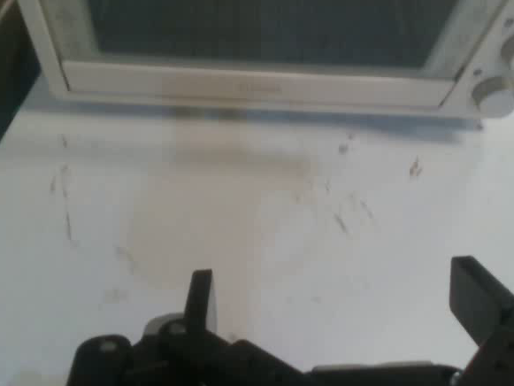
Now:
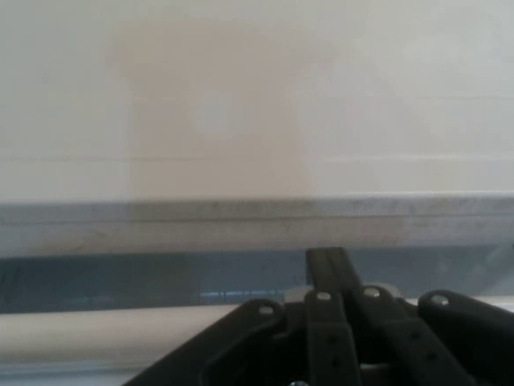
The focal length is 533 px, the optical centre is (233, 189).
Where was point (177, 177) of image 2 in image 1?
out of view
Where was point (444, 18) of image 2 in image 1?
out of view
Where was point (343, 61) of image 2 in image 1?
out of view
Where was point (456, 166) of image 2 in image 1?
out of view
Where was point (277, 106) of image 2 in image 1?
out of view
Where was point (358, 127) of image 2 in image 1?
out of view
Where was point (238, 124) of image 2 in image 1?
out of view
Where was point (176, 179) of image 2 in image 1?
out of view
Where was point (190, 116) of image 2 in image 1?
out of view
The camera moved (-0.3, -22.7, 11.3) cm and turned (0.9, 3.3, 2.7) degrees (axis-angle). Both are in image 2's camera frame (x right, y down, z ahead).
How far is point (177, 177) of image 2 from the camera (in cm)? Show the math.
In image 1: out of view, so can't triangulate
Depth by eye ≈ 21.6 cm
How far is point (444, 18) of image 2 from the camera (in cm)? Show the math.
In image 1: out of view, so can't triangulate
Depth by eye ≈ 27.3 cm
